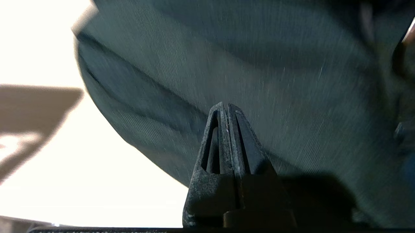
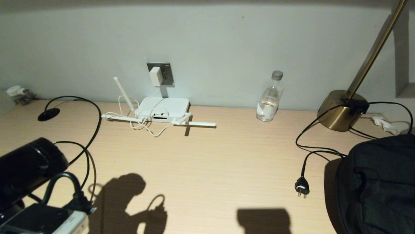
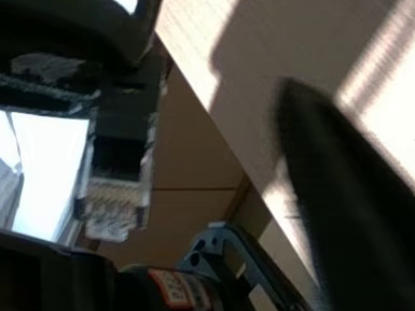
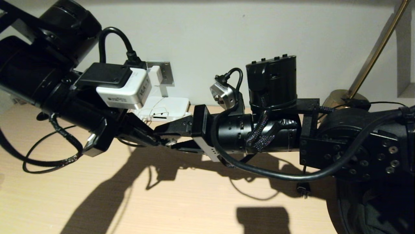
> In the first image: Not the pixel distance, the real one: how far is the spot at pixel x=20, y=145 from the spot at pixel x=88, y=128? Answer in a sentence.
The vector from the spot at pixel x=20, y=145 to the spot at pixel x=88, y=128 has a length of 72 millimetres.
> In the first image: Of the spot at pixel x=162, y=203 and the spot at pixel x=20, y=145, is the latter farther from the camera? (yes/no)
yes
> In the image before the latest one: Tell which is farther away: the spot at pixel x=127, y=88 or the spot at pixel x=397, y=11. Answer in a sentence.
Looking at the spot at pixel x=127, y=88 and the spot at pixel x=397, y=11, the one further back is the spot at pixel x=397, y=11.
